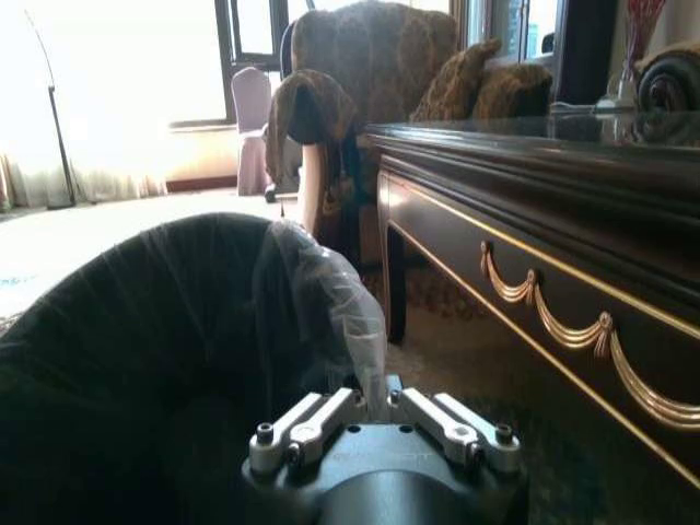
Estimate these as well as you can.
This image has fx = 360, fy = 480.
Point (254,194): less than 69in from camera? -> no
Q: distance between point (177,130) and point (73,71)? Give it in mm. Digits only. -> 903
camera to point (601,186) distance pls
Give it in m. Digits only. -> 0.347
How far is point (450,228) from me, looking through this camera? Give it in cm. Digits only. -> 67.2
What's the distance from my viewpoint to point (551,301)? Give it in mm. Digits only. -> 426
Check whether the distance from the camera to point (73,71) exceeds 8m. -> no
